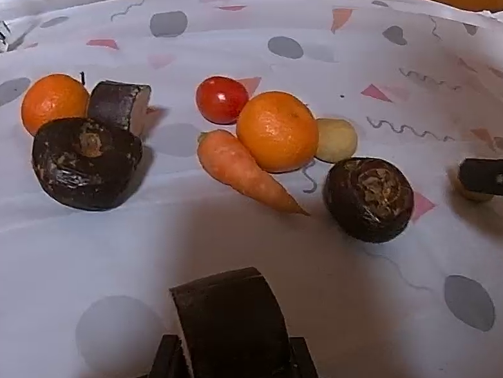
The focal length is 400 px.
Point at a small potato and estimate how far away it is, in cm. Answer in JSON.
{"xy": [336, 146], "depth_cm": 19.5}
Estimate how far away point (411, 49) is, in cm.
34.0
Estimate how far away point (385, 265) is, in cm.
16.2
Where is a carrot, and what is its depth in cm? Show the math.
Location: (225, 158)
Edges: (201, 135), (276, 210)
Span in pixels = √((276 − 201)² + (210 − 135)²) = 106 px
Actual span ≈ 4.9 cm
Distance from the camera = focal length × actual span / span in pixels = 400 × 4.9 / 106 = 18.5 cm
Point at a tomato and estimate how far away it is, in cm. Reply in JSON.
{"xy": [221, 97], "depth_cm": 20.7}
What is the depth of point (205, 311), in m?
0.105
